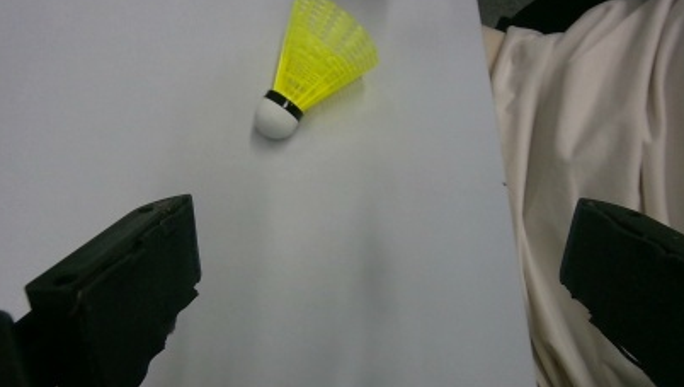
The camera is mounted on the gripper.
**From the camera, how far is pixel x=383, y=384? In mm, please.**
188 mm

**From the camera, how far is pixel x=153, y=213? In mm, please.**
78 mm

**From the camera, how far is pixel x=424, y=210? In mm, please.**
225 mm

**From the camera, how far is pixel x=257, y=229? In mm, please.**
218 mm

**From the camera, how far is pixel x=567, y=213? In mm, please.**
233 mm

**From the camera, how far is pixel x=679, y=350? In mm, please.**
63 mm

